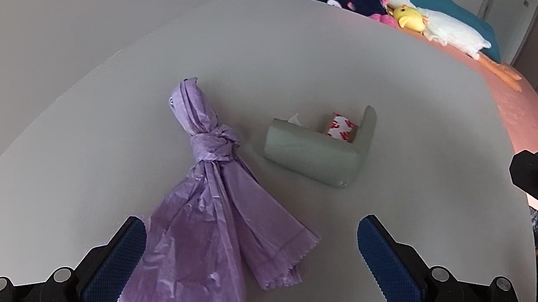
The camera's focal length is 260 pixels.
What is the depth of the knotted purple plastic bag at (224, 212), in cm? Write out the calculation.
Actual span ≈ 8.0 cm
Endpoints: (165, 197), (315, 235)
Span in pixels = √((315 − 165)² + (235 − 197)²) = 155 px
Distance from the camera = focal length × actual span / span in pixels = 260 × 8.0 / 155 = 13.4 cm
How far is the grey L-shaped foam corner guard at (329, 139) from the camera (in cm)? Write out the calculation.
Actual span ≈ 5.8 cm
Endpoints: (271, 122), (368, 151)
Span in pixels = √((368 − 271)² + (151 − 122)²) = 101 px
Distance from the camera = focal length × actual span / span in pixels = 260 × 5.8 / 101 = 14.9 cm
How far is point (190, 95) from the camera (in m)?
0.167
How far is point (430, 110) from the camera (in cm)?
22.5
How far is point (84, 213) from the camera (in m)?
0.132
